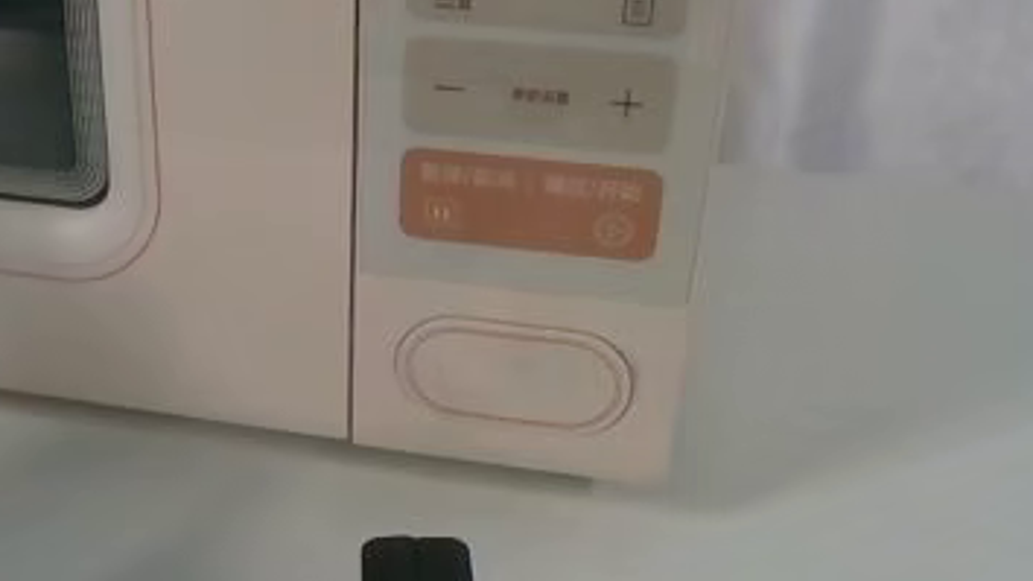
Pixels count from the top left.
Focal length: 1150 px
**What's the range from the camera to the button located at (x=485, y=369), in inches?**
The depth is 10.9 in.

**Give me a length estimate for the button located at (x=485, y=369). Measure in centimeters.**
About 5.6 cm.

